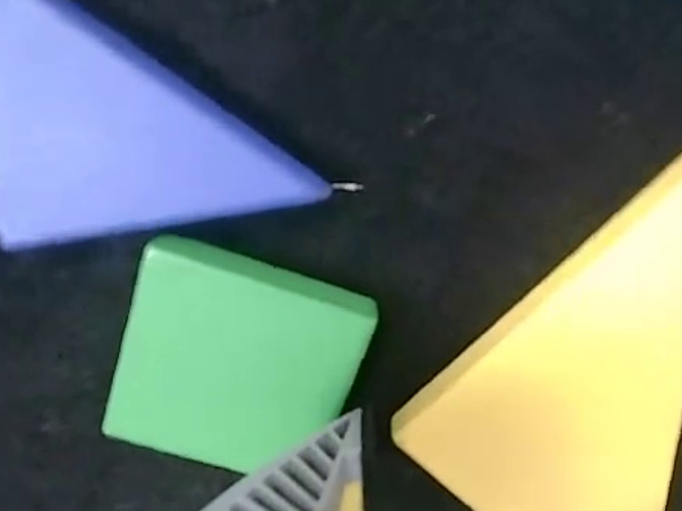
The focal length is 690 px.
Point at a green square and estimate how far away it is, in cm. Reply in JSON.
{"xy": [244, 350], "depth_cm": 11.2}
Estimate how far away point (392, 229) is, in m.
0.109
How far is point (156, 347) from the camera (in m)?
0.111
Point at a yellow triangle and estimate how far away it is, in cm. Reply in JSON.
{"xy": [550, 426], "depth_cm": 12.2}
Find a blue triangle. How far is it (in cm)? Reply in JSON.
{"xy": [89, 142], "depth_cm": 9.5}
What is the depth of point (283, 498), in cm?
10.5
